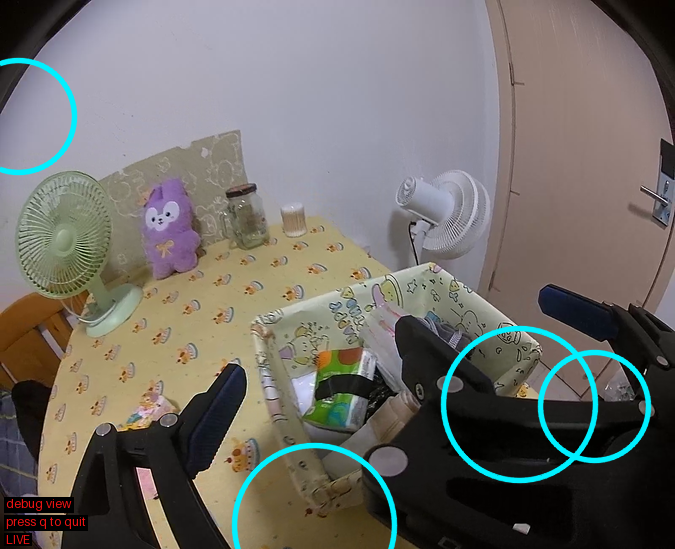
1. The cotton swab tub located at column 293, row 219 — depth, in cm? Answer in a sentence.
The z-distance from the camera to the cotton swab tub located at column 293, row 219 is 57.2 cm.
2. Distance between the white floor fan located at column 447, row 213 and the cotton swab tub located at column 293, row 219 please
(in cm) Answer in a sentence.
The distance of the white floor fan located at column 447, row 213 from the cotton swab tub located at column 293, row 219 is about 43.1 cm.
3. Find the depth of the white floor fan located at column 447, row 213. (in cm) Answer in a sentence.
The white floor fan located at column 447, row 213 sits 67.5 cm from the camera.
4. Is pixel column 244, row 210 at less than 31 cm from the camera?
No
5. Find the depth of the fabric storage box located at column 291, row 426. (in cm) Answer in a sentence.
The z-distance from the camera to the fabric storage box located at column 291, row 426 is 14.1 cm.
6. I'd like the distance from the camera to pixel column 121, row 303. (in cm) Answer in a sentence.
In this image, the depth of pixel column 121, row 303 is roughly 39.9 cm.
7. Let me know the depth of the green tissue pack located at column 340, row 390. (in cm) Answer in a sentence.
From where the picture was taken, the green tissue pack located at column 340, row 390 is about 20.1 cm away.
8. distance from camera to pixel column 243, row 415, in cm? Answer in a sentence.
Looking through the camera, pixel column 243, row 415 is about 23.7 cm away.
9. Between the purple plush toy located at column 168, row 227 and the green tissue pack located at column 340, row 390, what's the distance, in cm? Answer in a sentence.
A string stretched from the purple plush toy located at column 168, row 227 to the green tissue pack located at column 340, row 390 would measure 50.2 cm.
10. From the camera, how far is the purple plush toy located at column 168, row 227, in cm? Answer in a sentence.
The distance from the camera to the purple plush toy located at column 168, row 227 is 45.8 cm.
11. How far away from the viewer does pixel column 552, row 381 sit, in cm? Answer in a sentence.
The distance from the camera to pixel column 552, row 381 is 90.1 cm.
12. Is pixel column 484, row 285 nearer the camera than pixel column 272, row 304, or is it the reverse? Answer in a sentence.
In the comparison between pixel column 484, row 285 and pixel column 272, row 304, the closer to the camera is pixel column 272, row 304.
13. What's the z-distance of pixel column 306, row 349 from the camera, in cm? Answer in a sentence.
The distance from the camera to pixel column 306, row 349 is 24.2 cm.
